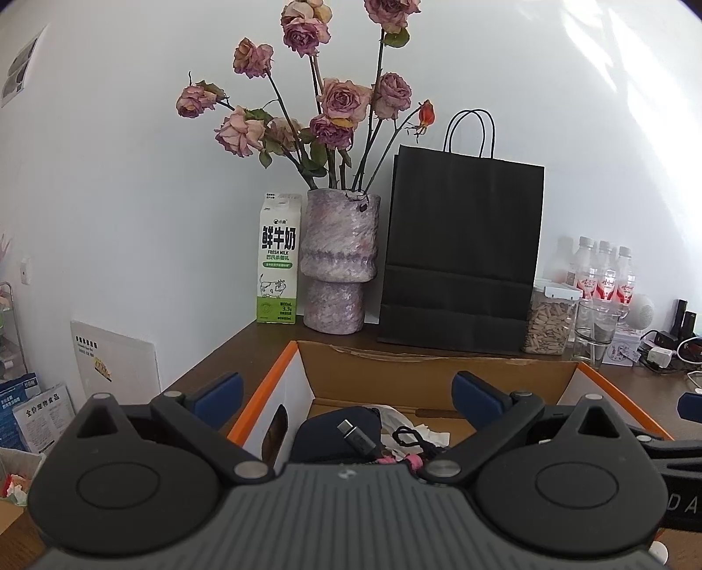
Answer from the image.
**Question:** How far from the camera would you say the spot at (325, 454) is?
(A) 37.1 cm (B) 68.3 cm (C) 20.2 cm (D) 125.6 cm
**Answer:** (C) 20.2 cm

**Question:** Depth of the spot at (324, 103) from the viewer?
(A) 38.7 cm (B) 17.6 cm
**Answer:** (A) 38.7 cm

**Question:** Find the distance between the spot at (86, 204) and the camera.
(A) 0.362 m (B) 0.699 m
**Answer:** (B) 0.699 m

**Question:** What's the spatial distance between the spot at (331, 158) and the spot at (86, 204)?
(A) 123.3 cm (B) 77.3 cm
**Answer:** (B) 77.3 cm

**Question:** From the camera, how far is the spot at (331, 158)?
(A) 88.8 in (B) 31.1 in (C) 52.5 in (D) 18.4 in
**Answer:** (D) 18.4 in

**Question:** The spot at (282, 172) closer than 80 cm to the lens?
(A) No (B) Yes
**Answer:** (B) Yes

